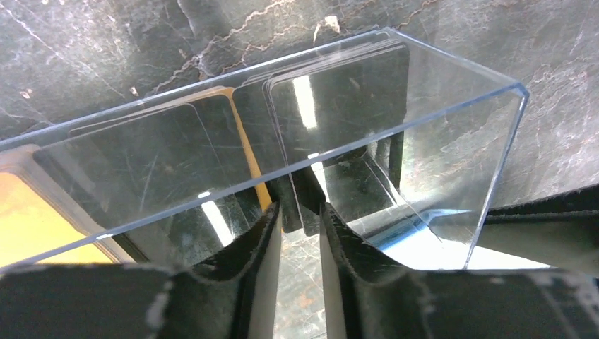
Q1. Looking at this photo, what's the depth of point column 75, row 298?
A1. 3.1 cm

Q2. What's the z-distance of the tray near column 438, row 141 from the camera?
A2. 17.3 cm

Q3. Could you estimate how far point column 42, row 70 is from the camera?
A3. 9.4 cm

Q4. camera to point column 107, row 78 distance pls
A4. 10.1 cm

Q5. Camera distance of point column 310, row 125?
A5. 11.8 cm

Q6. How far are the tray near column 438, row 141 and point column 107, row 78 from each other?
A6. 16.0 cm

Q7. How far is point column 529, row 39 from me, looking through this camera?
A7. 15.0 cm

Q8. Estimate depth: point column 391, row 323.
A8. 4.4 cm

